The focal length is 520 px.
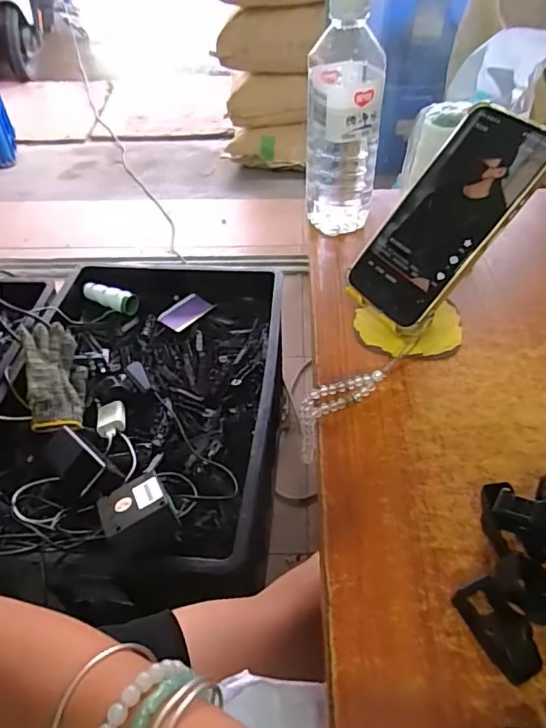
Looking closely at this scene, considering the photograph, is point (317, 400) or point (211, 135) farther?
point (211, 135)

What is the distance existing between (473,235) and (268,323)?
616 millimetres

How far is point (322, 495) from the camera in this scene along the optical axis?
0.34m

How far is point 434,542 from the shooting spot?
316 mm

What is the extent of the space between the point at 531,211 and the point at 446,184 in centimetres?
24.2

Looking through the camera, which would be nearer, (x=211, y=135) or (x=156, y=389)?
(x=156, y=389)

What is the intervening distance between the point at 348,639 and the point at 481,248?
0.27m

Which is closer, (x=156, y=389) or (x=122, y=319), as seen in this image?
(x=156, y=389)

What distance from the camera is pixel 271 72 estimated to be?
180.8 centimetres

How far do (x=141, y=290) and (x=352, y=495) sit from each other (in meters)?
0.79

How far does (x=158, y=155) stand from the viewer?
2168 millimetres

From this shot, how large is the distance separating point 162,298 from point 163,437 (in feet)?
1.12

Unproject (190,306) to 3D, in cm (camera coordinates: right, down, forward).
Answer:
(-15.9, -11.1, 100.7)

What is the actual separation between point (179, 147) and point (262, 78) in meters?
0.52

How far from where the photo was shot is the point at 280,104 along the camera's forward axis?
1.88 metres

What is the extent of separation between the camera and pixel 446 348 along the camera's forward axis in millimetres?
436

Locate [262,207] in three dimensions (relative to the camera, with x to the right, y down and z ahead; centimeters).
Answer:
(-3.6, -52.0, 173.8)

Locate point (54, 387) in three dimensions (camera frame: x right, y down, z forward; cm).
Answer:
(-33.2, 3.6, 80.1)

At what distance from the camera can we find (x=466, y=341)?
44.2 centimetres

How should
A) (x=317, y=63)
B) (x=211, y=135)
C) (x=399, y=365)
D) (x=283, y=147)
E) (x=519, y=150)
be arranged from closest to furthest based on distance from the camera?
(x=519, y=150) < (x=399, y=365) < (x=317, y=63) < (x=283, y=147) < (x=211, y=135)

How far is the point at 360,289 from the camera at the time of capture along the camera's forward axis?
422 mm

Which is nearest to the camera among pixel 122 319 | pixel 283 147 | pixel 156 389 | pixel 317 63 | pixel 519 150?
pixel 519 150

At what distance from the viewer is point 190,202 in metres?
1.84
